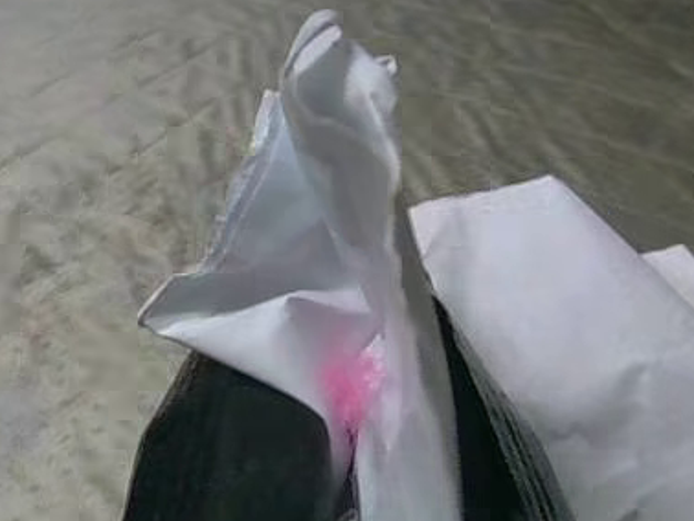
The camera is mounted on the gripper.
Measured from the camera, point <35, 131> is 28.0 inches away.
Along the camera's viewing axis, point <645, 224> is 24.8 inches out.
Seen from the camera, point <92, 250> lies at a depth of 23.1 inches.
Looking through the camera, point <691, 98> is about 30.6 inches away.
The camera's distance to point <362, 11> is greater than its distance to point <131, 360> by 15.9 inches.
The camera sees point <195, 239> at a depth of 23.5 inches.
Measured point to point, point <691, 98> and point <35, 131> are 25.6 inches apart.
